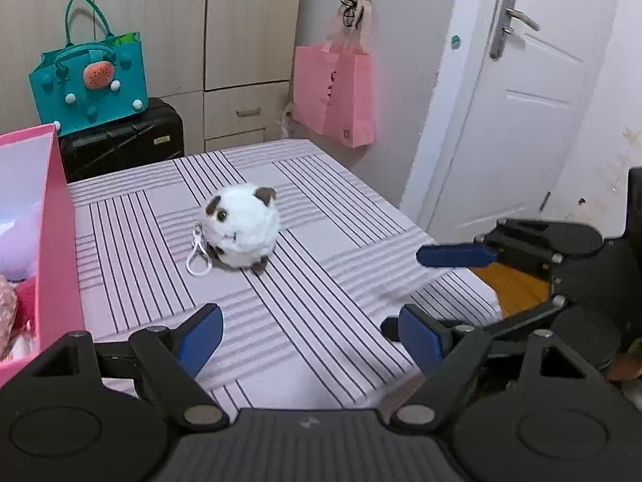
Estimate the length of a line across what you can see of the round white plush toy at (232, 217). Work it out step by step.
Real size: about 7.4 cm
Opposite edges: (231, 185), (234, 269)
Apparent size = sqrt((234 - 231)^2 + (269 - 185)^2) = 84 px
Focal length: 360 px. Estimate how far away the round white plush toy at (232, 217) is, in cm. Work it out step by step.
Depth = focal length * real size / apparent size = 360 * 7.4 / 84 = 31.7 cm
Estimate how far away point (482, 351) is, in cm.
8.3
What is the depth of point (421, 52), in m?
0.766
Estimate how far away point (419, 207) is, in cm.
100.8
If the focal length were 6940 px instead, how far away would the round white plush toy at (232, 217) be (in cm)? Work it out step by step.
Depth = focal length * real size / apparent size = 6940 * 7.4 / 84 = 611.4 cm
